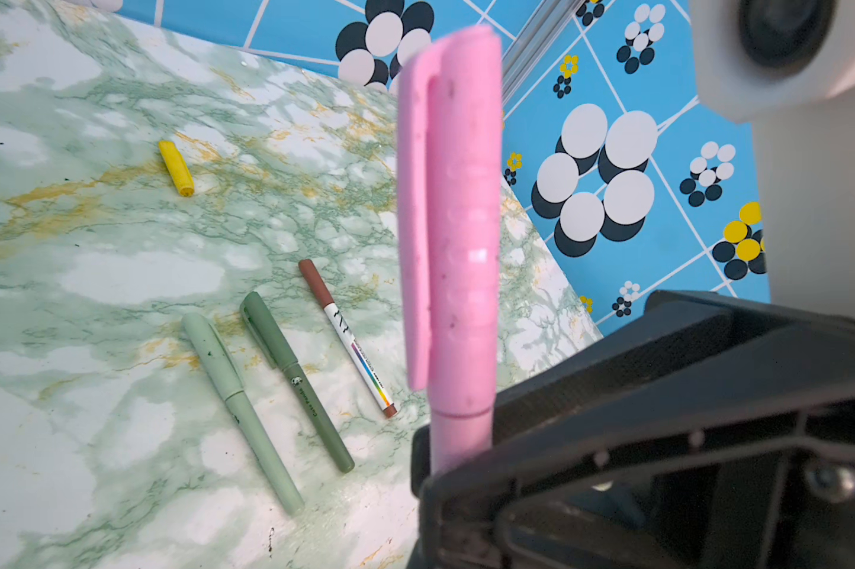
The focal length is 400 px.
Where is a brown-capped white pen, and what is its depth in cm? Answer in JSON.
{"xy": [350, 345], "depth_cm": 32.2}
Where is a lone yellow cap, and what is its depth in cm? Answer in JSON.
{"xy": [175, 167], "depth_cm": 29.6}
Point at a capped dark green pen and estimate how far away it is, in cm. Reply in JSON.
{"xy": [295, 382], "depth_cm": 27.6}
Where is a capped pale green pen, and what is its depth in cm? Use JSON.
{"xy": [240, 413], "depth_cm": 24.6}
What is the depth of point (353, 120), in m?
0.486
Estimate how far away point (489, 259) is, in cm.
6.4
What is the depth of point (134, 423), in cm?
21.8
